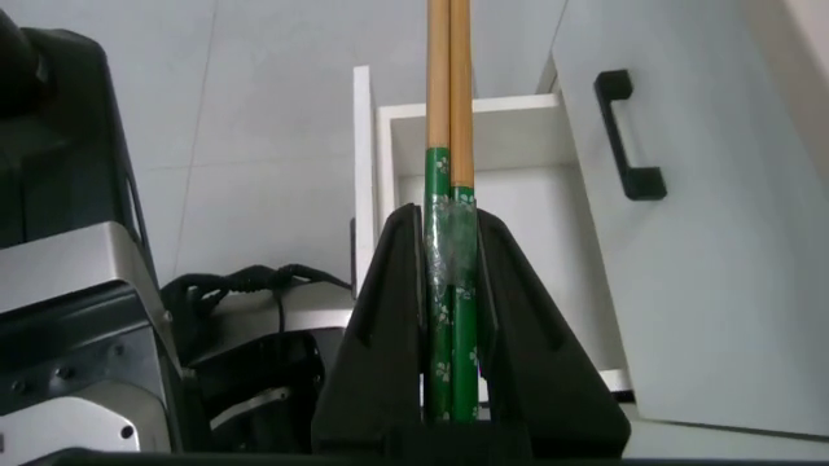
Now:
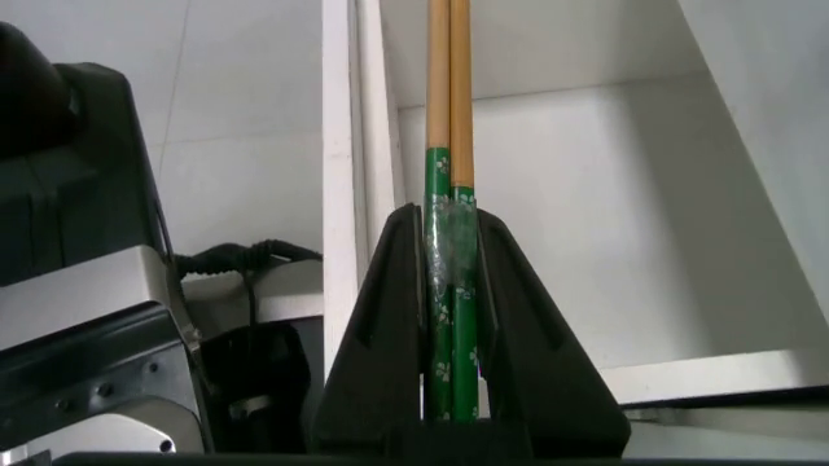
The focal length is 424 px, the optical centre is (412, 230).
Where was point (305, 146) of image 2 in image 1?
[315, 171]
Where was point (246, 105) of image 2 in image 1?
[263, 132]
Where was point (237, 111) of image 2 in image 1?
[255, 138]
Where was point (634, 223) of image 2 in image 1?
[566, 268]
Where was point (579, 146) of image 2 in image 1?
[530, 208]
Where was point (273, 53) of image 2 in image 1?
[286, 84]
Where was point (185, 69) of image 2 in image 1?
[207, 97]
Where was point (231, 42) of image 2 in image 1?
[247, 72]
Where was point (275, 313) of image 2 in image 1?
[298, 324]
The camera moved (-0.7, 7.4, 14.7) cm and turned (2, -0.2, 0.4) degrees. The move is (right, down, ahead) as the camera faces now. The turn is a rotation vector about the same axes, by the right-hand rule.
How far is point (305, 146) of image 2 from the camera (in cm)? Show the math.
Same point in image 1: (315, 171)
Lens distortion: small
With the camera's turn undone = (315, 171) rotated by (-2, 0.2, -0.4) degrees = (317, 187)
Shift in y = 187 - 146 = 41 px
Pixels from centre = 187 - 230 = -43 px
Depth = (focal length · move down - pixels from centre · move ahead) / shift = (424 · 7.4 - (-43) · 14.7) / 41 = (3137.6 - (-632.1)) / 41 = 3769.7 / 41 = 91.9 cm
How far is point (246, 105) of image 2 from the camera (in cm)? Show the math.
Same point in image 1: (263, 132)
Lens distortion: small
With the camera's turn undone = (263, 132) rotated by (-2, 0.2, -0.4) degrees = (265, 149)
Shift in y = 149 - 105 = 44 px
Pixels from centre = 149 - 230 = -81 px
Depth = (focal length · move down - pixels from centre · move ahead) / shift = (424 · 7.4 - (-81) · 14.7) / 44 = (3137.6 - (-1190.7)) / 44 = 4328.3 / 44 = 98.4 cm
